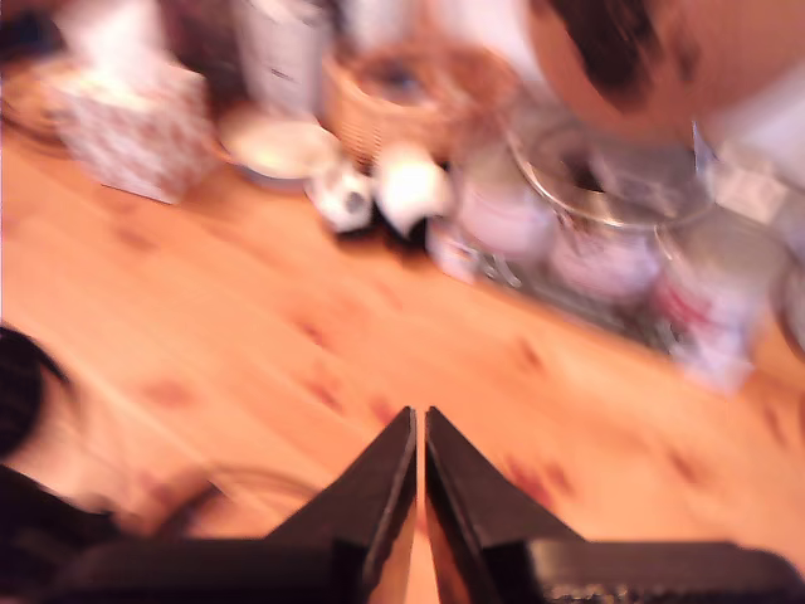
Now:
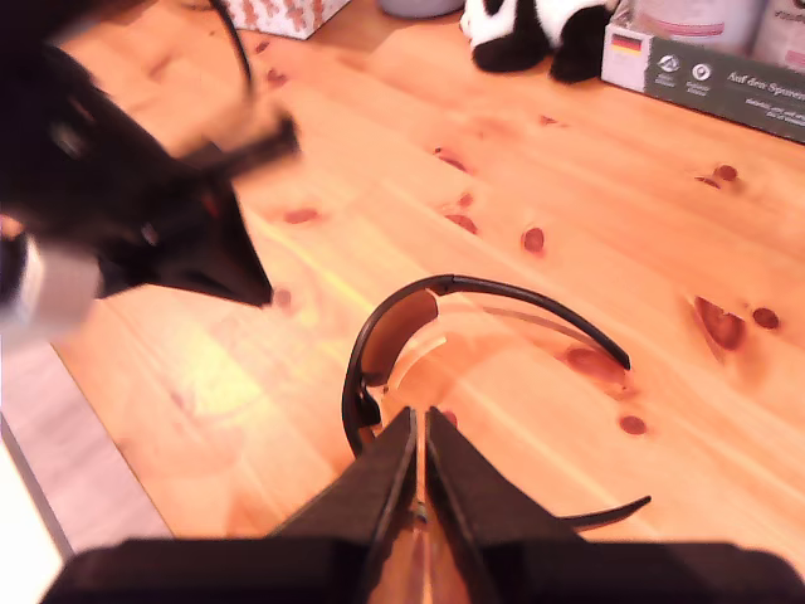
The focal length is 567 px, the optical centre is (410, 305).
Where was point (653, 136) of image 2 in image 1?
[481, 326]
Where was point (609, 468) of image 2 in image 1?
out of view
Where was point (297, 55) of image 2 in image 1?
[165, 222]
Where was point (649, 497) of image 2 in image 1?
out of view
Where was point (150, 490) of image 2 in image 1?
out of view
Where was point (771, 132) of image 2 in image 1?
[564, 326]
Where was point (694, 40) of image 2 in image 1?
[508, 259]
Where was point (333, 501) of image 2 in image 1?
on the gripper
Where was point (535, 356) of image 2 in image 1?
hidden
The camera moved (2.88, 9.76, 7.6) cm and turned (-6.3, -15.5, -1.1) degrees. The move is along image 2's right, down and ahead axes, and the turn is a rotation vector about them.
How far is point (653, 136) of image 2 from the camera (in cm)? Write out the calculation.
In image 1: (481, 326)
Lens distortion: small
Corrected for the turn = (481, 326) rotated by (6.3, 15.5, 1.1) degrees = (647, 265)
Parallax in y = 265 − 136 = 129 px
Pixels from centre = 265 − 305 = -40 px
Depth = (focal length × move down − pixels from centre × move ahead) / parallax = (567 × 9.76 − (-40) × 7.6) / 129 = (5533.92 − (-304)) / 129 = 5837.92 / 129 = 45.3 cm
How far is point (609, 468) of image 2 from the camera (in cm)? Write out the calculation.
In image 1: out of view, so can't triangulate
Depth ≈ 30.5 cm
